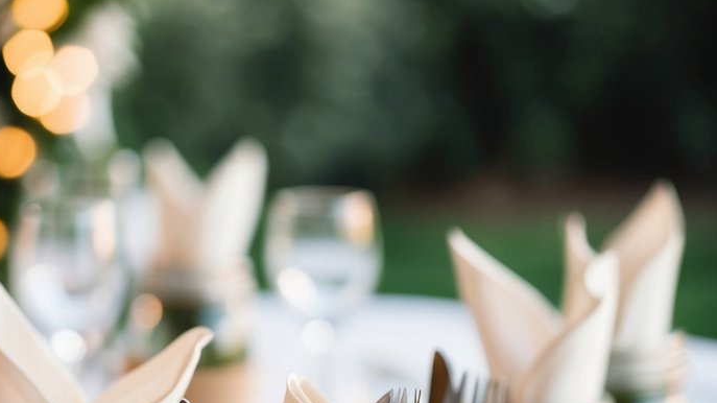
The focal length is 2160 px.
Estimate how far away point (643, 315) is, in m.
1.25
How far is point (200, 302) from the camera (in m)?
1.55
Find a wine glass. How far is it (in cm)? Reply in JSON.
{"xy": [323, 260], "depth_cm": 156.9}
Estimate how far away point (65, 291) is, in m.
1.48
